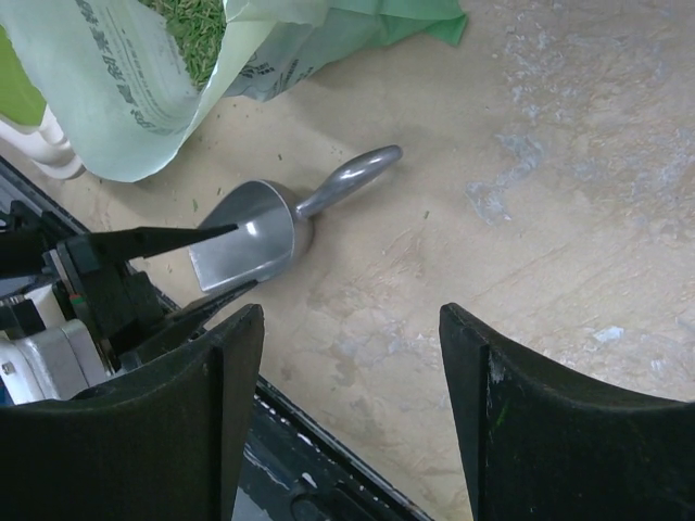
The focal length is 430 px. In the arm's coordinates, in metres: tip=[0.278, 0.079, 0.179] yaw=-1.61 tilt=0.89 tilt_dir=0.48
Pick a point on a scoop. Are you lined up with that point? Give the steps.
Scoop: at (274, 236)
Spot straight below the gripper: (481, 257)
Gap right in the image: about -0.175 m
Gap up in the image: about 0.009 m
Image right, in the arm's axes = (cos(yaw), sin(yaw)) = (cos(-1.61), sin(-1.61)) = (-0.039, -0.999)
Image up, in the arm's axes = (-sin(yaw), cos(yaw)) = (0.999, -0.039)
Move = gap right * image right + gap up * image up = -0.175 * (-0.039, -0.999) + 0.009 * (0.999, -0.039) = (0.016, 0.174) m
Target = tip + move = (0.278, 0.079) + (0.016, 0.174) = (0.294, 0.253) m
Length of the move = sqrt(0.016^2 + 0.174^2) = 0.175 m
Lined up (within 0.02 m)? 0.175 >= 0.02, so no
